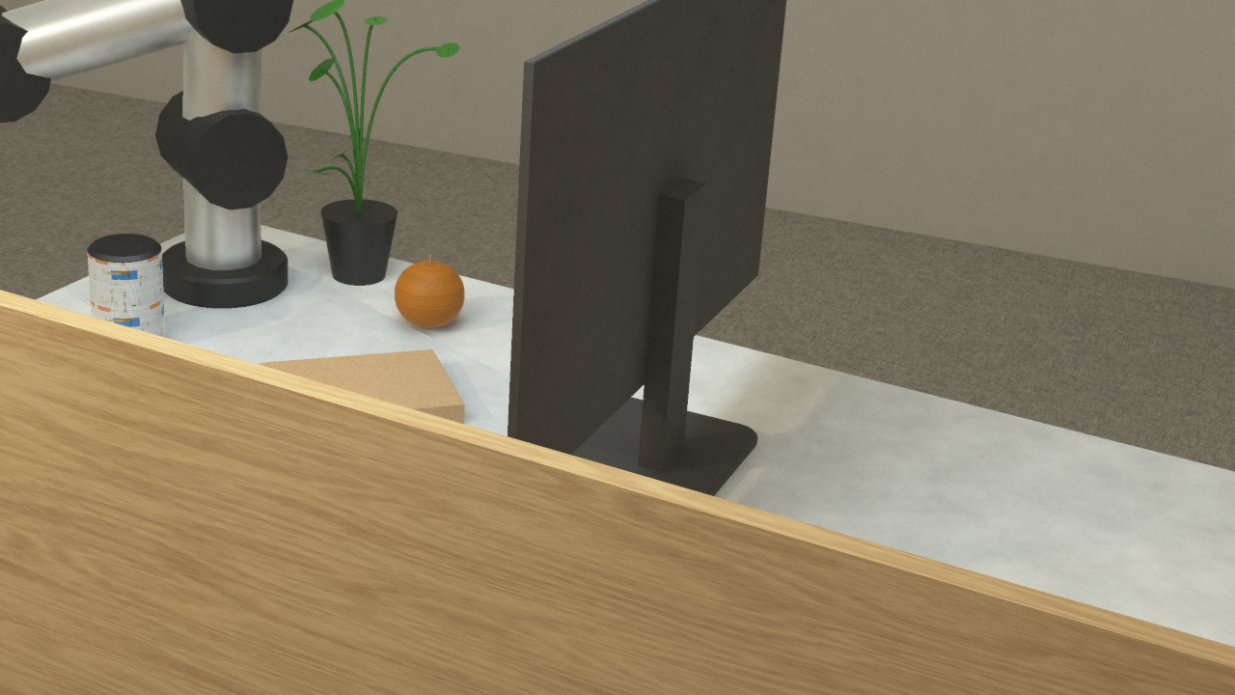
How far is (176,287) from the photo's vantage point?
2.019 metres

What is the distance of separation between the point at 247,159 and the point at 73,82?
380.2 cm

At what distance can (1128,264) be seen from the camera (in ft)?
15.295

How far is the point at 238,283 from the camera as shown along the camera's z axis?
200.9cm

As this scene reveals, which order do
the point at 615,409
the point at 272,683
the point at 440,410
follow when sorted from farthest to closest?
1. the point at 440,410
2. the point at 615,409
3. the point at 272,683

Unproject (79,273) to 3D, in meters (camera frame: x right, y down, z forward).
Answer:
(-1.237, -0.170, 4.202)

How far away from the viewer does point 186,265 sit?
2034 mm

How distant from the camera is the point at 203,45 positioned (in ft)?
6.333

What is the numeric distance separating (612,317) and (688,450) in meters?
0.234

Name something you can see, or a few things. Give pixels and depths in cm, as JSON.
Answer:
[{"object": "monitor", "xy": [639, 230], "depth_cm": 158.8}]

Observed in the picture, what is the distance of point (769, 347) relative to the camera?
4.073 meters

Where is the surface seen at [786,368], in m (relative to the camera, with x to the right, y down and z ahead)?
(0.183, 0.022, 1.973)

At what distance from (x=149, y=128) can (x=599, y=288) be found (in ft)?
12.940

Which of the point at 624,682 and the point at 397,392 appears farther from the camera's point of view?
the point at 397,392

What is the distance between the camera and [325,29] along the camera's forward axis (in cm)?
516.9

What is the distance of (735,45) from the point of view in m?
1.723

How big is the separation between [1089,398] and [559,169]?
2.763 m

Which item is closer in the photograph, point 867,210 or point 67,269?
point 67,269
